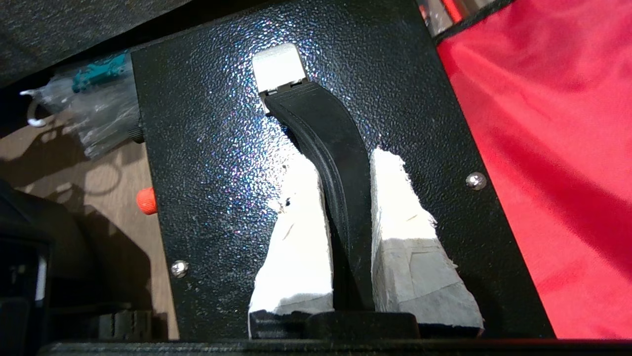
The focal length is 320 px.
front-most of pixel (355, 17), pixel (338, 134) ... Pixel (338, 134).
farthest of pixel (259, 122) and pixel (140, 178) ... Pixel (140, 178).
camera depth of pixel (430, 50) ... 5.3 in.
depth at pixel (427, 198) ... 5.0 in.
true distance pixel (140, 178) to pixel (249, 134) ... 22.0 in.
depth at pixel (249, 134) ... 5.4 in.
